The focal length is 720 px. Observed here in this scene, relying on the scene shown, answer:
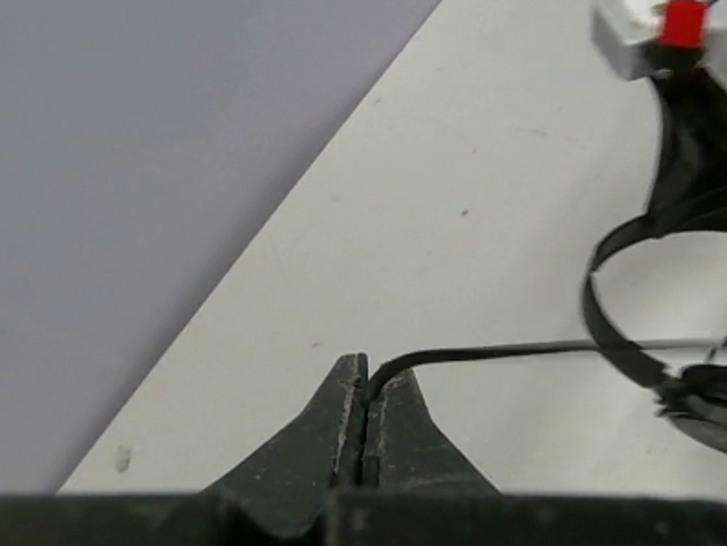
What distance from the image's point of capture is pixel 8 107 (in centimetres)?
62.7

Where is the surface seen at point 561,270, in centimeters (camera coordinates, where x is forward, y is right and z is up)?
(66.4, 18.5, 0.3)

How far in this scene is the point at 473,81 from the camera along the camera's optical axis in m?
0.81

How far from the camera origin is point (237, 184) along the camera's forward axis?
2.710ft

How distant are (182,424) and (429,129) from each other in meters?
0.43

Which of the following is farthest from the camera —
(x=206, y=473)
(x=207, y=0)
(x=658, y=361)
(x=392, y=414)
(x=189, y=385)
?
(x=189, y=385)

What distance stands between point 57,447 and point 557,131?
656 millimetres

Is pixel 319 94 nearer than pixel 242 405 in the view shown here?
No

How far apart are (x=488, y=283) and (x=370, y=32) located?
344mm

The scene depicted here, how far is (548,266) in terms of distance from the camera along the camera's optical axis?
2.201 feet

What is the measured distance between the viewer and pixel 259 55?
0.77 m

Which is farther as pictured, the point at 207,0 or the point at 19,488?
the point at 19,488

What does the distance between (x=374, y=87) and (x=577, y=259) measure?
0.35m

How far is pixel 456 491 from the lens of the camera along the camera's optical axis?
0.257ft

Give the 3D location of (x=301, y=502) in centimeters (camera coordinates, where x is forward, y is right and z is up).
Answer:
(7.7, -0.7, -2.5)

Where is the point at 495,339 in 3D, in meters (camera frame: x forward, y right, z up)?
(0.667, 0.124, -0.063)

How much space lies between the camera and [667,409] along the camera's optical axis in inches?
15.68

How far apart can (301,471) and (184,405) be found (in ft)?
2.49

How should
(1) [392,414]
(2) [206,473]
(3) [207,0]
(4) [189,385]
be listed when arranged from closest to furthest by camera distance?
(1) [392,414], (3) [207,0], (2) [206,473], (4) [189,385]

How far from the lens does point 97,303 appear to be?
0.78 m

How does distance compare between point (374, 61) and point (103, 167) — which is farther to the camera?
point (374, 61)

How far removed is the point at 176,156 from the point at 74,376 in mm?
268

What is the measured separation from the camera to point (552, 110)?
740 mm
